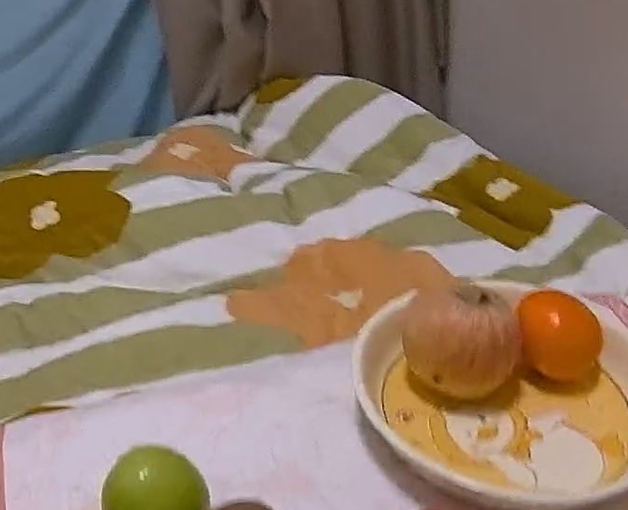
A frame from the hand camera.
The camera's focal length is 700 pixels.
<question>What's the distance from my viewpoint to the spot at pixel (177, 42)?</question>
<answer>1374 millimetres</answer>
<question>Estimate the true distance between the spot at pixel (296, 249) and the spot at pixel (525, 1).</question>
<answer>768 millimetres</answer>
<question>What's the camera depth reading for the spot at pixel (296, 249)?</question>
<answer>928 millimetres</answer>
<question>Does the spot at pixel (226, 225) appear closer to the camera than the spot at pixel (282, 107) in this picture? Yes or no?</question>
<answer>yes</answer>
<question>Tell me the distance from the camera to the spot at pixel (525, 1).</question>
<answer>1286 millimetres</answer>
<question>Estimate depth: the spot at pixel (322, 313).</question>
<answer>817 millimetres</answer>
